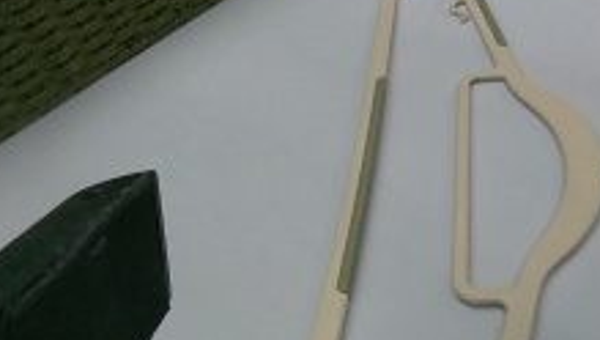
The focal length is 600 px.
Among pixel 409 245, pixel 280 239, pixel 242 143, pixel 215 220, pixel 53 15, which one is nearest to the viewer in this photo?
pixel 409 245

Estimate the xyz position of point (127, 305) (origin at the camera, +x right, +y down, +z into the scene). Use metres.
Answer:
(-0.022, 0.018, 0.082)

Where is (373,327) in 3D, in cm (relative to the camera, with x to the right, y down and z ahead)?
(3.1, 6.4, 24.2)

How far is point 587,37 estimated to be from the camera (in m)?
0.335

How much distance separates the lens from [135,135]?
1.288ft

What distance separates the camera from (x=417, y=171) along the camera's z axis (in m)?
0.298

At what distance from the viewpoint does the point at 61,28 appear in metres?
0.427

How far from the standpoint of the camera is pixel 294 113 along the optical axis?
1.191ft

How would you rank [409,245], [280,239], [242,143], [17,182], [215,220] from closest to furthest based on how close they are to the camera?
[409,245] → [280,239] → [215,220] → [242,143] → [17,182]

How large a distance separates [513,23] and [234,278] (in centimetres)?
23.5

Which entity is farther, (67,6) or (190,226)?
(67,6)

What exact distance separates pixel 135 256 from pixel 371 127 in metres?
0.253

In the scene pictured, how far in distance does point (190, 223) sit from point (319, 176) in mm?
71

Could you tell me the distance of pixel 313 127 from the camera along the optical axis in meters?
0.348

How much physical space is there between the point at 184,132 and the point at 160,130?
0.020 metres

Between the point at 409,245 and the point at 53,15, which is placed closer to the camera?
the point at 409,245

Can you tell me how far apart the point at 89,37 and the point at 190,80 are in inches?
3.22

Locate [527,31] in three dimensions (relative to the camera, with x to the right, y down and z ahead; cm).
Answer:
(14.2, -8.7, 35.5)

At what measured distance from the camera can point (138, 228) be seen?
0.084 metres

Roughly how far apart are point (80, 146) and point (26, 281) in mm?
354

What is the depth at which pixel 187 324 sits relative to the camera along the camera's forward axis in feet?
0.895

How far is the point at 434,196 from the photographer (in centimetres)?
28.3

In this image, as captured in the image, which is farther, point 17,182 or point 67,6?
point 67,6
